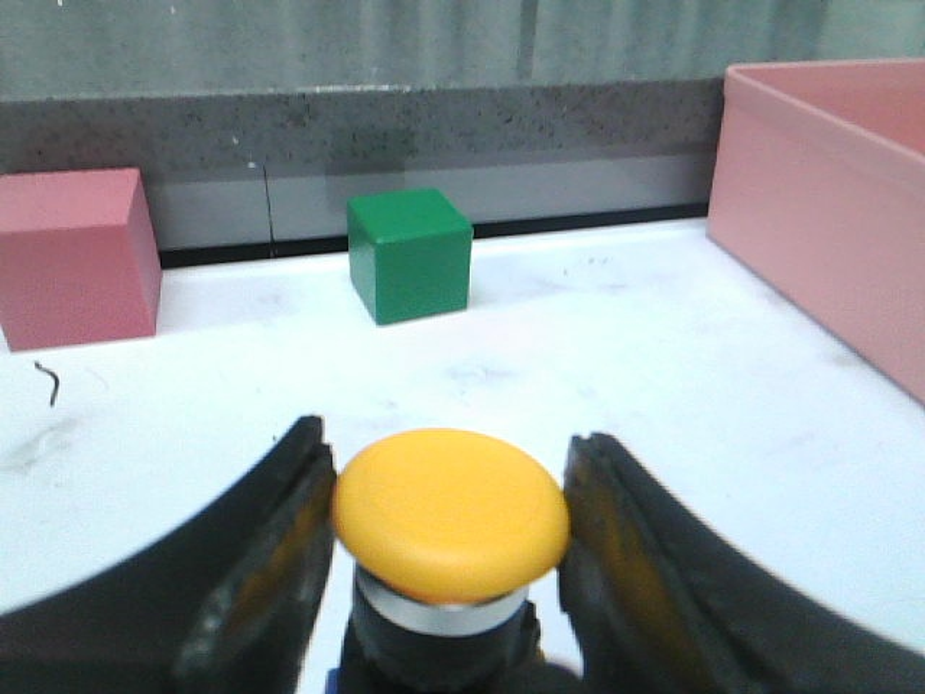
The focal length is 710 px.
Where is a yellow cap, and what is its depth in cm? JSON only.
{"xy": [448, 513], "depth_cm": 10.3}
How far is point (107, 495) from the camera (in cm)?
25.2
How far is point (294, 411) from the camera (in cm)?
29.2
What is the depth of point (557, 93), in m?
0.386
